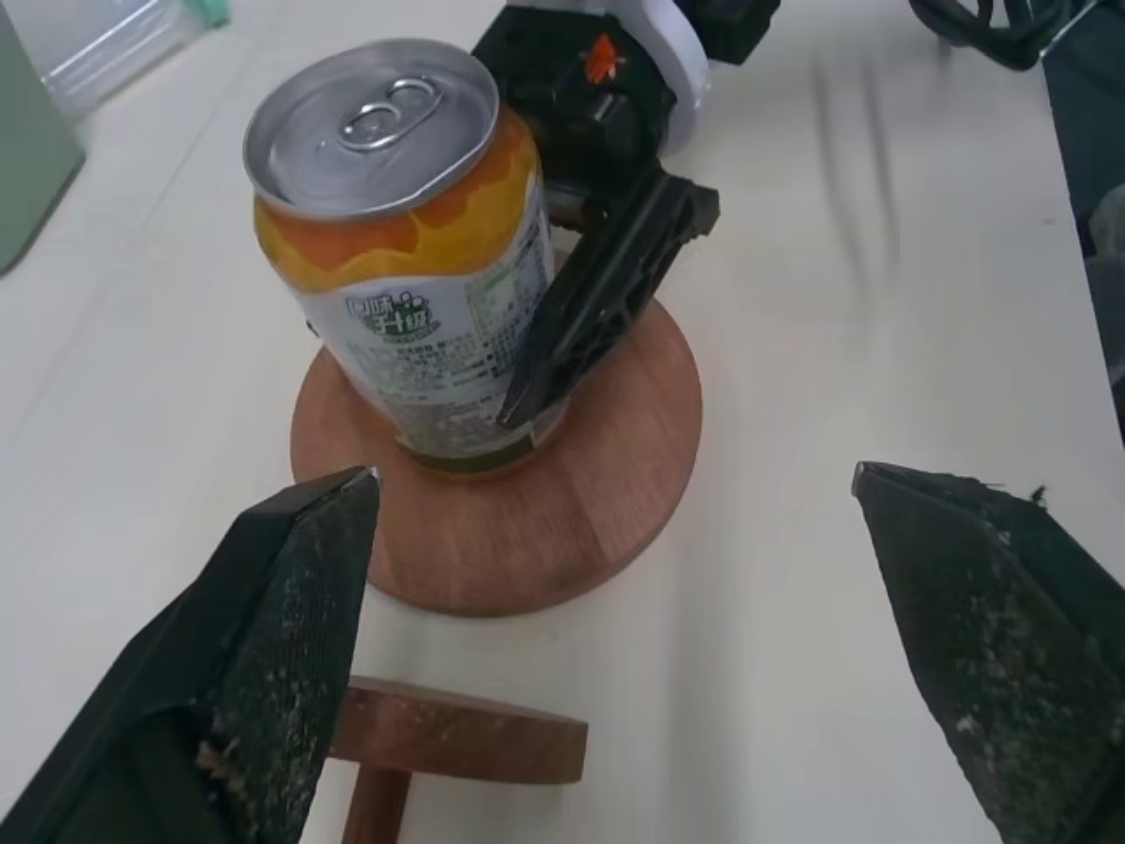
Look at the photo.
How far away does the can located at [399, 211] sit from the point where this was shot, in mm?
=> 137 mm
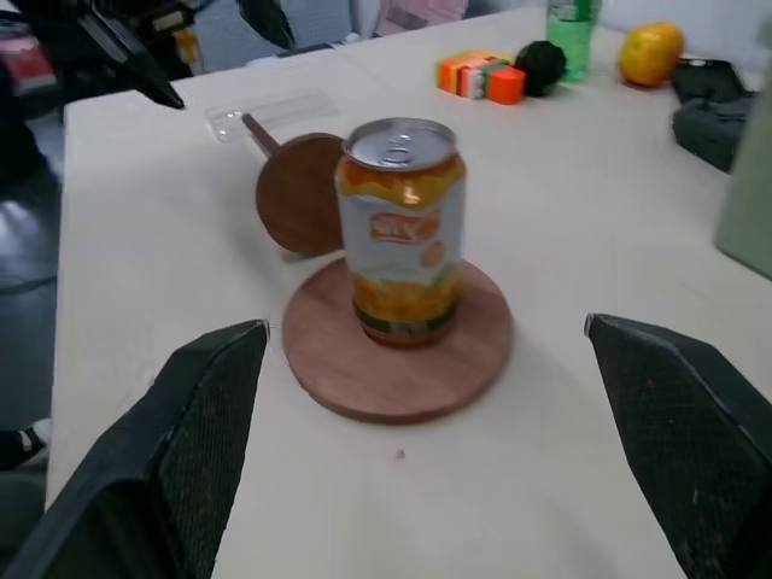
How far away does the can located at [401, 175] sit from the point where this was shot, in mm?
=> 213 mm
